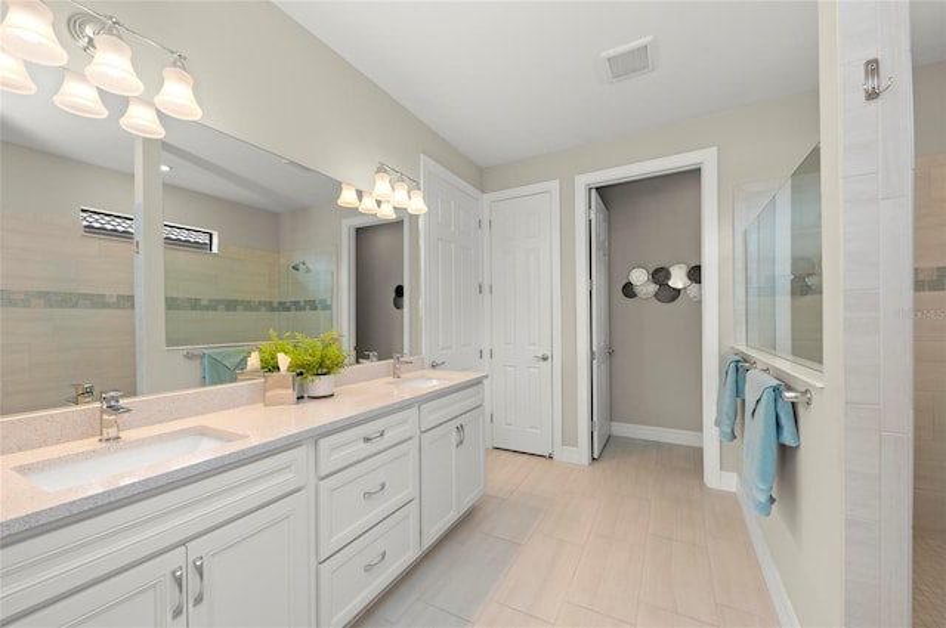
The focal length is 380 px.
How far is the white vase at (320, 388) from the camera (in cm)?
175.8
